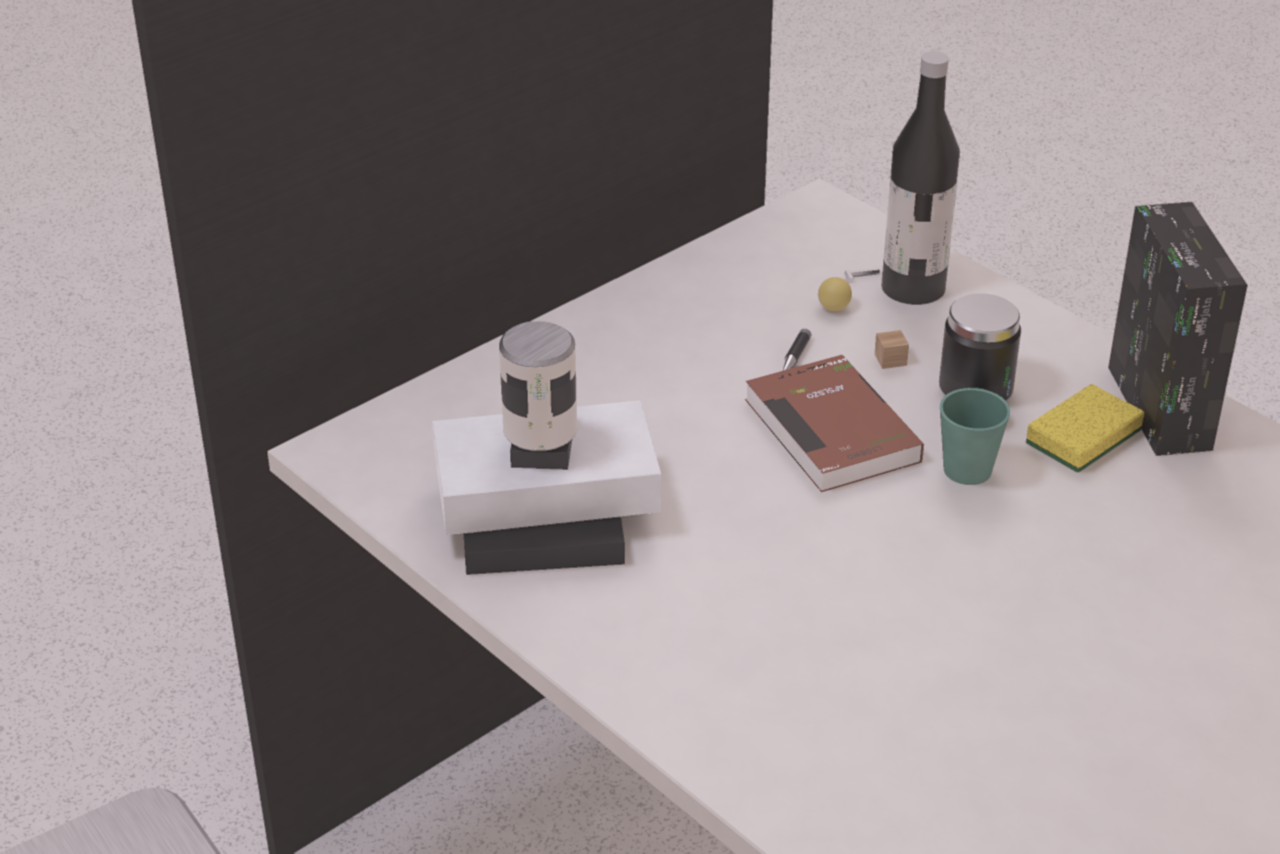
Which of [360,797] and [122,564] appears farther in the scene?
[122,564]

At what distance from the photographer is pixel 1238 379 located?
3.597 meters

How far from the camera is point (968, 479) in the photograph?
2189 mm

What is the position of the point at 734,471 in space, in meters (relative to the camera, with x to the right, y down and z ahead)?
(0.099, 0.047, 2.213)

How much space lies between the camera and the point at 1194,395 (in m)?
2.189

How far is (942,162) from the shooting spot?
234.7 centimetres

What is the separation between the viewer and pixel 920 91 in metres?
2.324

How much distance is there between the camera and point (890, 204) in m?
2.408

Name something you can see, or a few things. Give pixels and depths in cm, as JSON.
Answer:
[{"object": "book", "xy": [833, 423], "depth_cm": 223.6}, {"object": "box", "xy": [1176, 327], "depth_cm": 214.1}]

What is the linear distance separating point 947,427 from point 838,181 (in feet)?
6.619

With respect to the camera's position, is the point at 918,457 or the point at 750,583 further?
the point at 918,457

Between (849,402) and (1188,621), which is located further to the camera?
(849,402)

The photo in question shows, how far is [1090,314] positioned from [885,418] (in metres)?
1.614

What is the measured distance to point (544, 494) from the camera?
207.5cm

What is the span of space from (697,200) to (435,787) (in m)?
0.867

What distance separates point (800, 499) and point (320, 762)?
34.09 inches

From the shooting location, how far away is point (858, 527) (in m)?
2.141

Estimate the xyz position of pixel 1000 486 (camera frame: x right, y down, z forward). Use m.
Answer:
(0.375, 0.062, 2.193)
